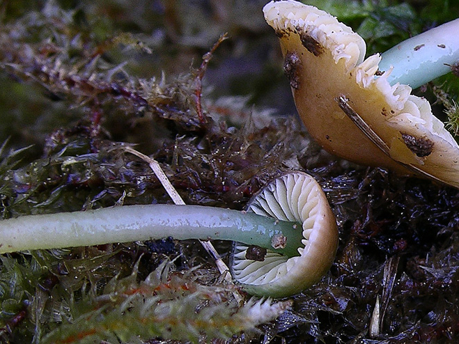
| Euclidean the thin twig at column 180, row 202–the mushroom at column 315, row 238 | 1.5cm |
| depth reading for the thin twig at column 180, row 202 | 7.3cm |
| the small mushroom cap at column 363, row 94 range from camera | 6.5cm |
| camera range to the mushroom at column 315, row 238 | 6.5cm |
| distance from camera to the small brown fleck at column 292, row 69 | 6.9cm |
